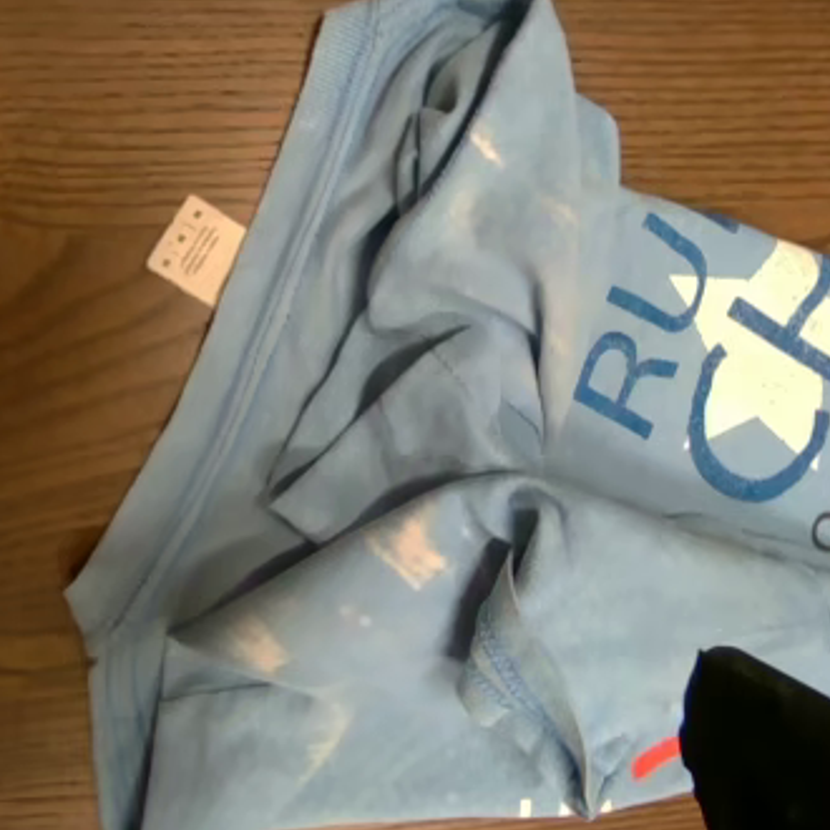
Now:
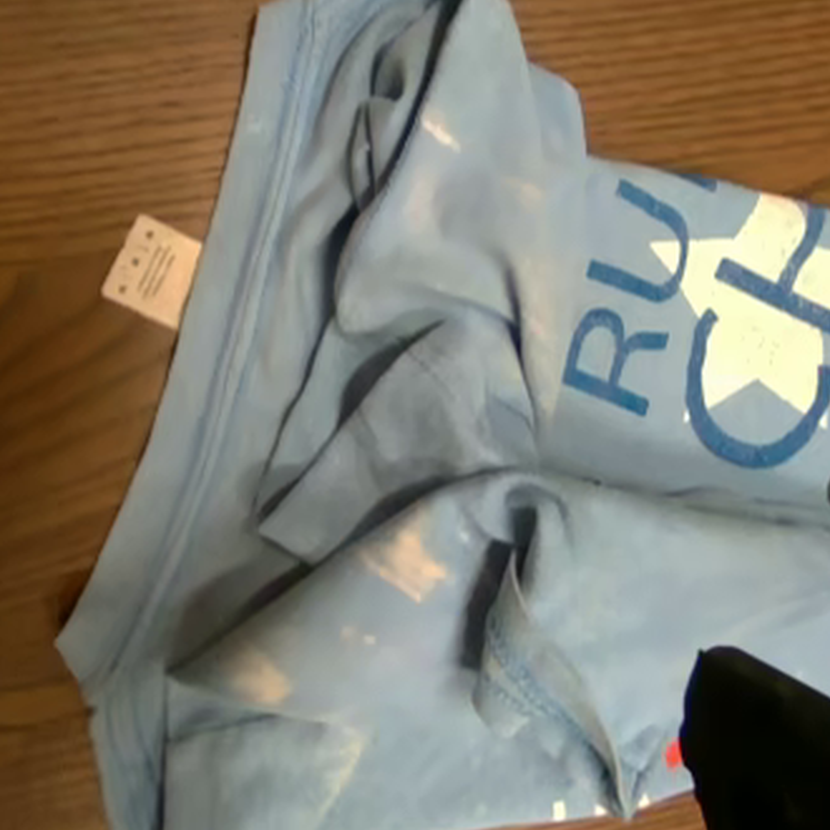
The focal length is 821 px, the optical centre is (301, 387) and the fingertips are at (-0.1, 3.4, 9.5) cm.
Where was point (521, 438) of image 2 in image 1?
[530, 446]
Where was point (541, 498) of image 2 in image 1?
[544, 502]
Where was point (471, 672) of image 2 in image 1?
[457, 663]
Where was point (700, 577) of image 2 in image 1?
[686, 596]
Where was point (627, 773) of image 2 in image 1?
[595, 775]
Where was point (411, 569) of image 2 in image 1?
[413, 557]
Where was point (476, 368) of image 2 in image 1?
[495, 374]
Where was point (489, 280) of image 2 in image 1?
[516, 292]
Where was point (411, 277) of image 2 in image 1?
[443, 282]
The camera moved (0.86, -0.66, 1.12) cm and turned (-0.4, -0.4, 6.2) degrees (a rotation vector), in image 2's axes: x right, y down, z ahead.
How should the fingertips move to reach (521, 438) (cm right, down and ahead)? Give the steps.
Same point in image 1: (530, 446)
Lens distortion: small
Without the rotation = (530, 446) rotated by (0.4, 0.4, -6.2) degrees = (541, 415)
Parallax in y = 415 - 438 = -23 px
Pixels from centre = 415 - 387 = 28 px
Depth = (focal length × move down - pixels from centre × move ahead) / parallax = (821 × (-0.66) - 28 × 1.12) / (-23) = (-541.86 - 31.36) / (-23) = -573.22 / (-23) = 24.9 cm
Right of the camera = (x - centre x) × depth / focal length = (521 - 301) × 24.9 / 821 = 6.7 cm
Down from the camera = (y - centre y) × depth / focal length = (438 - 387) × 24.9 / 821 = 1.5 cm
From the fingertips = (right, down, depth) - fingertips = (6.7, 1.5, 24.9) - (-0.1, 3.4, 9.5) = (6.8, -1.9, 15.4) cm
Would closing now pinch that exact spot? no
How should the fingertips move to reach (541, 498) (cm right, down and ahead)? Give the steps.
Same point in image 1: (544, 502)
Lens distortion: small
Without the rotation = (544, 502) rotated by (0.4, 0.4, -6.2) degrees = (561, 469)
Parallax in y = 469 - 498 = -29 px
Pixels from centre = 469 - 387 = 82 px
Depth = (focal length × move down - pixels from centre × move ahead) / parallax = (821 × (-0.66) - 82 × 1.12) / (-29) = (-541.86 - 91.84) / (-29) = -633.7 / (-29) = 21.9 cm
Right of the camera = (x - centre x) × depth / focal length = (541 - 301) × 21.9 / 821 = 6.4 cm
Down from the camera = (y - centre y) × depth / focal length = (498 - 387) × 21.9 / 821 = 3.0 cm
From the fingertips = (right, down, depth) - fingertips = (6.4, 3.0, 21.9) - (-0.1, 3.4, 9.5) = (6.5, -0.4, 12.4) cm
Would closing now pinch that exact spot? no
